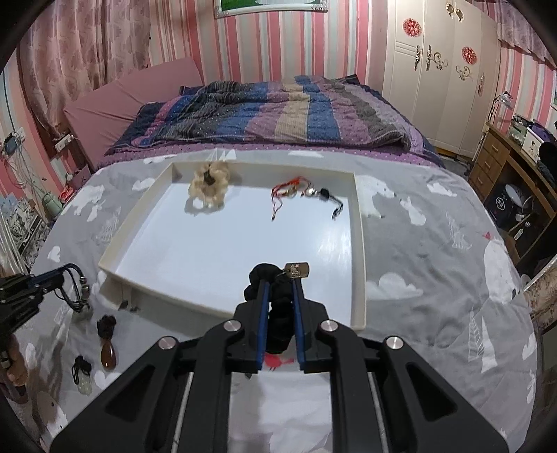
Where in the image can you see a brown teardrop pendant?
(108, 355)

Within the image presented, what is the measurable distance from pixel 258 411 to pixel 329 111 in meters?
1.418

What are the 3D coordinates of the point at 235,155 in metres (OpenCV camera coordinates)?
(-0.088, -0.152, 0.416)

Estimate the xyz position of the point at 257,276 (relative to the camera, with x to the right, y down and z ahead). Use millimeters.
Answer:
(-12, 26, 116)

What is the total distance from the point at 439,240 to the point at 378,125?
991 mm

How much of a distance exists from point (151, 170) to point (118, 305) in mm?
311

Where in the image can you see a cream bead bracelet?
[209, 188]

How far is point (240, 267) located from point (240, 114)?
1.233m

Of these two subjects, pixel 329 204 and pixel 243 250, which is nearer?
pixel 243 250

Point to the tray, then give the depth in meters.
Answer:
(358,244), 0.241 meters

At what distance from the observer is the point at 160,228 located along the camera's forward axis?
0.963 ft

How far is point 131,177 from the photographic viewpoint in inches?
15.48

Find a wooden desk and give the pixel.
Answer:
(504, 167)

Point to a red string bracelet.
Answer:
[289, 190]

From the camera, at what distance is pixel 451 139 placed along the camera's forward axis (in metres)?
1.809

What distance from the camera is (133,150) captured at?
1.081 meters

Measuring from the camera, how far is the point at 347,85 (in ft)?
6.089

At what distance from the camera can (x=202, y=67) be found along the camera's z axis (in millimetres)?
2137

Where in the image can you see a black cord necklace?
(257, 273)

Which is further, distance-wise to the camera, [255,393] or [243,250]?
[243,250]

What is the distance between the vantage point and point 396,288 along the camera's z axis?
0.222 m

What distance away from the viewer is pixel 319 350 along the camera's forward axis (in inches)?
2.54

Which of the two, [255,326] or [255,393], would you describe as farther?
[255,393]
